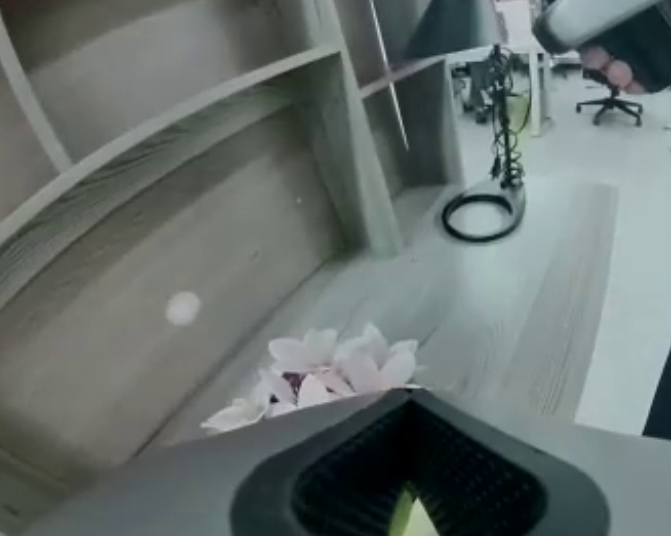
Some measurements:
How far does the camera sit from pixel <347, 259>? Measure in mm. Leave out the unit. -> 571
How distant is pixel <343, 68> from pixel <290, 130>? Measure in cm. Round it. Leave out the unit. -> 15
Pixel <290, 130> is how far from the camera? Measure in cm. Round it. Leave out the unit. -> 46
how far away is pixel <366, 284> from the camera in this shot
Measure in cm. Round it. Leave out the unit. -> 51
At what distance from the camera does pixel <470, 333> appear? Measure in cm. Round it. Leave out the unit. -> 37
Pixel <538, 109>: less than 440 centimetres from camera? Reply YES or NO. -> YES
